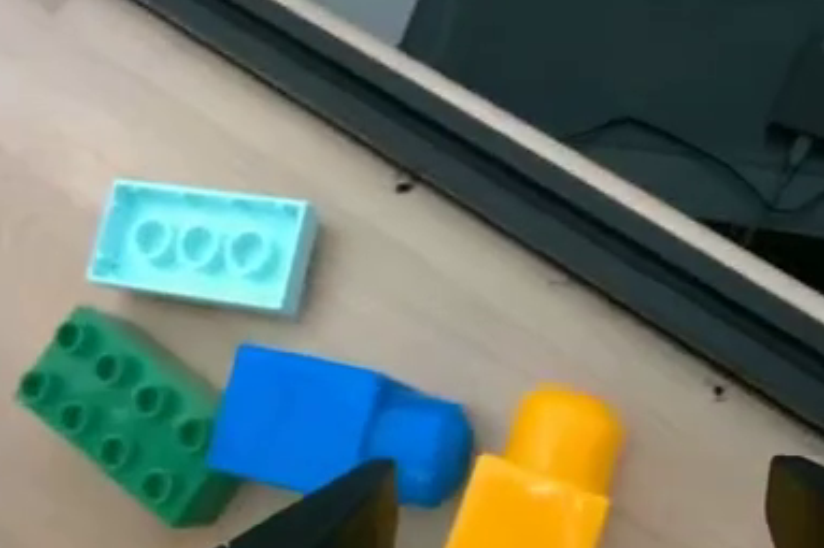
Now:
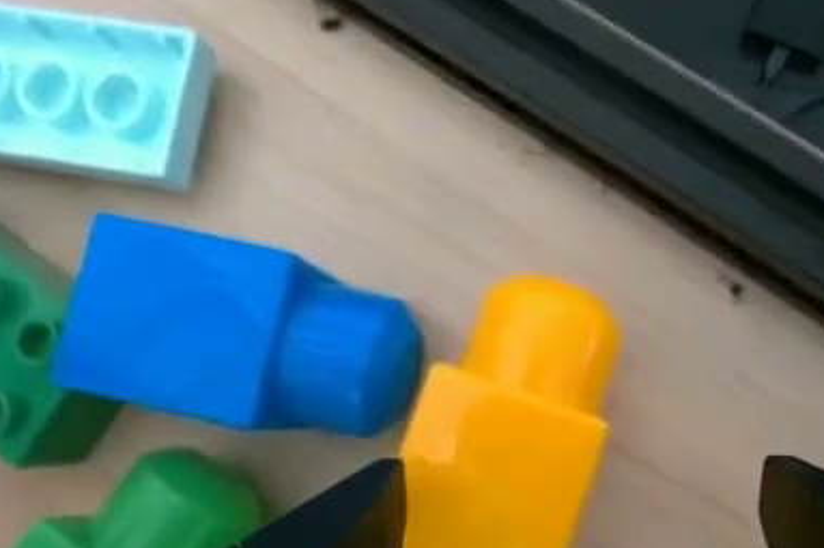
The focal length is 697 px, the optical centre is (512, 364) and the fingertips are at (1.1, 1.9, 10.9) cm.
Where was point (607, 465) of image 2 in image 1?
[614, 531]
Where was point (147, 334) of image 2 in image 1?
[275, 432]
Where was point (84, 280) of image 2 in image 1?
[230, 393]
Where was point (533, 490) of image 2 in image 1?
out of view
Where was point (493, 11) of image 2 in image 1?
[520, 183]
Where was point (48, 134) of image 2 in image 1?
[197, 277]
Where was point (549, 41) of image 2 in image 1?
[563, 205]
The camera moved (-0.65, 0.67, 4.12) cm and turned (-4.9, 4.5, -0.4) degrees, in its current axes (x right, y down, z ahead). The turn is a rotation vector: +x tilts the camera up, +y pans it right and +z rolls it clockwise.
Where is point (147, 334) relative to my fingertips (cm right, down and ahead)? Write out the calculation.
In image 1: (275, 432)
Lens distortion: small
Corrected for the turn = (275, 432) rotated by (4.9, -4.5, 0.4) degrees = (213, 371)
Parallax in x = 213 - 147 = 66 px
Pixels from centre = 213 - 512 = -299 px
Depth = (focal length · move right - pixels from centre · move ahead) / parallax = (697 · (-0.65) - (-299) · 4.12) / 66 = (-453.05 - (-1231.88)) / 66 = 778.83 / 66 = 11.8 cm
Right of the camera = (x - centre x) · depth / focal length = (147 - 512) · 11.8 / 697 = -6.2 cm
Down from the camera = (y - centre y) · depth / focal length = (334 - 364) · 11.8 / 697 = -0.5 cm
Offset = (right, down, depth) - fingertips = (-6.2, -0.5, 11.8) - (1.1, 1.9, 10.9) = (-7.3, -2.4, 0.9) cm
Between the fingers? no
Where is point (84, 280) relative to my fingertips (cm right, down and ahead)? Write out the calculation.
In image 1: (230, 393)
Lens distortion: small
Corrected for the turn = (230, 393) rotated by (4.9, -4.5, 0.4) degrees = (164, 331)
Parallax in x = 164 - 84 = 80 px
Pixels from centre = 164 - 512 = -348 px
Depth = (focal length · move right - pixels from centre · move ahead) / parallax = (697 · (-0.65) - (-348) · 4.12) / 80 = (-453.05 - (-1433.76)) / 80 = 980.71 / 80 = 12.3 cm
Right of the camera = (x - centre x) · depth / focal length = (84 - 512) · 12.3 / 697 = -7.6 cm
Down from the camera = (y - centre y) · depth / focal length = (280 - 364) · 12.3 / 697 = -1.5 cm
Offset = (right, down, depth) - fingertips = (-7.6, -1.5, 12.3) - (1.1, 1.9, 10.9) = (-8.7, -3.4, 1.4) cm
Between the fingers? no
